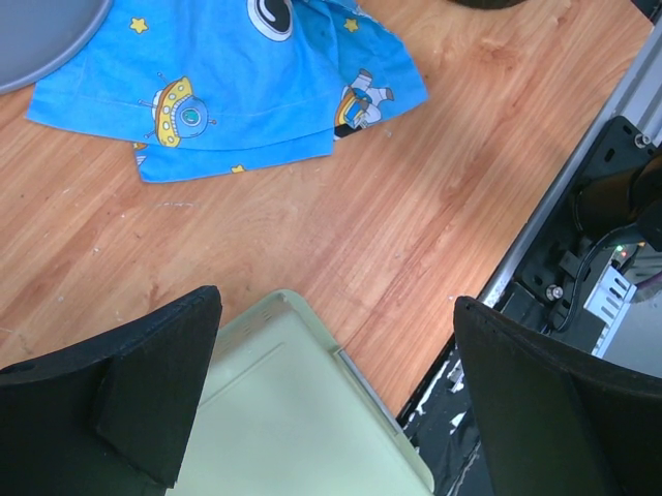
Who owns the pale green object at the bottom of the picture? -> I can't tell from the photo who owns it.
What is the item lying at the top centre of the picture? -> A blue cloth with space-themed prints
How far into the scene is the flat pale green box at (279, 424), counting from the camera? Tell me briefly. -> Its depth is about 8.6 inches.
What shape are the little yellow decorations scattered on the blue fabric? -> They are shaped like five-pointed stars.
